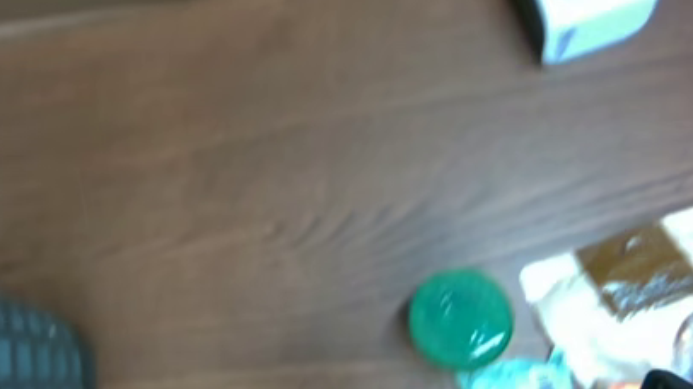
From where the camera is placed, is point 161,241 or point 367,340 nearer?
point 367,340

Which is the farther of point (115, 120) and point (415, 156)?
point (115, 120)

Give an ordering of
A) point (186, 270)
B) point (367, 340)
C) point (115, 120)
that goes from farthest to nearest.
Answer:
1. point (115, 120)
2. point (186, 270)
3. point (367, 340)

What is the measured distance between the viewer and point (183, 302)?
1.545 feet

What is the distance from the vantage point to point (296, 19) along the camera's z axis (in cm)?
54.4

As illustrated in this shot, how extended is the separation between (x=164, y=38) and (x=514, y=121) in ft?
1.149

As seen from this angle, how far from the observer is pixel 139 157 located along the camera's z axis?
520mm

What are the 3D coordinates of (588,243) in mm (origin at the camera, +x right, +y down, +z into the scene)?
(187, 38, 447)

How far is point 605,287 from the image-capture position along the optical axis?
16.60 inches

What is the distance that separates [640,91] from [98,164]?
0.489 metres

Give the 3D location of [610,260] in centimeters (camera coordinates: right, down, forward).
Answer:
(19.8, 5.0, 43.4)

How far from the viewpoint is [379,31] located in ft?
1.733

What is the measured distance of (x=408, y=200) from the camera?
475 mm

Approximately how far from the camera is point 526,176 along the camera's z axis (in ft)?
1.538

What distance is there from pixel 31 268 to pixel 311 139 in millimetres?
292

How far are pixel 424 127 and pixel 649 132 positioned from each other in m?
0.178

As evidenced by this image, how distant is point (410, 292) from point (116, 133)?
32.1cm

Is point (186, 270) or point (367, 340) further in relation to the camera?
point (186, 270)

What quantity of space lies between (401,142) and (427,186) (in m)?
0.046

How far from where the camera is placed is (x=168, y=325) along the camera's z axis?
466mm

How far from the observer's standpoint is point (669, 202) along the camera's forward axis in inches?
17.67

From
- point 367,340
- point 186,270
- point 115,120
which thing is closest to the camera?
point 367,340

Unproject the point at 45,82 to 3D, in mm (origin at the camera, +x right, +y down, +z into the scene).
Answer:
(-319, -118, 562)
